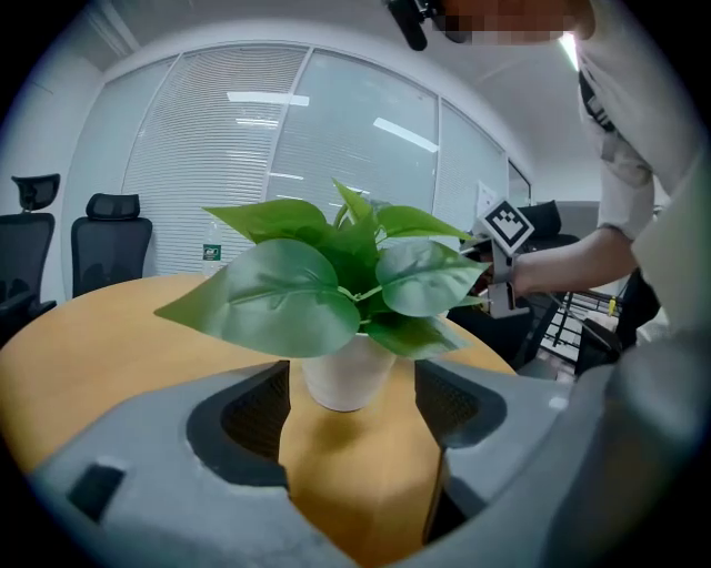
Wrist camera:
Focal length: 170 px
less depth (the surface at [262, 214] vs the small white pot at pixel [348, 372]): the surface at [262, 214]
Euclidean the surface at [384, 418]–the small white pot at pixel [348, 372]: 3.0 inches
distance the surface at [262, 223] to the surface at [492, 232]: 9.6 inches
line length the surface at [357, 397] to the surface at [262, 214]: 6.6 inches
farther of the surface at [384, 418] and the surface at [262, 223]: the surface at [384, 418]
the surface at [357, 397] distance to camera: 5.3 inches
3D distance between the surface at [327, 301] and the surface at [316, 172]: 39.3 inches
